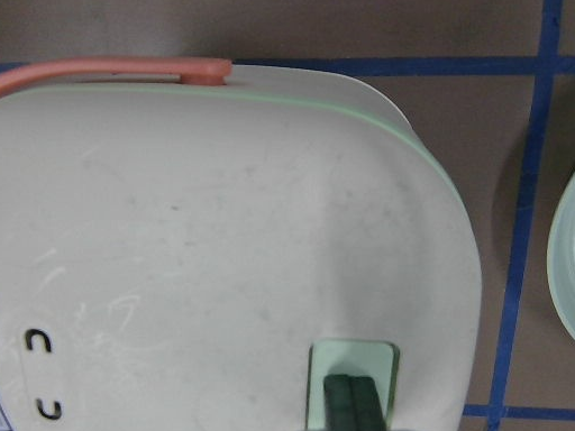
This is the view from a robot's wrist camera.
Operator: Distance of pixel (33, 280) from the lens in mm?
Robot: 150 mm.
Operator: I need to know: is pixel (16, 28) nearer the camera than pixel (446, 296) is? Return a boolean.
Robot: False
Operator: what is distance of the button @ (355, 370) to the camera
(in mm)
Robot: 150 mm.
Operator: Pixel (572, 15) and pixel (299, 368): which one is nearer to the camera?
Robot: Pixel (299, 368).
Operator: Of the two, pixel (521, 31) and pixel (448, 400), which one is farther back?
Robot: Pixel (521, 31).
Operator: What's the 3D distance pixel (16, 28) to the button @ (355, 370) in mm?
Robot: 291 mm.
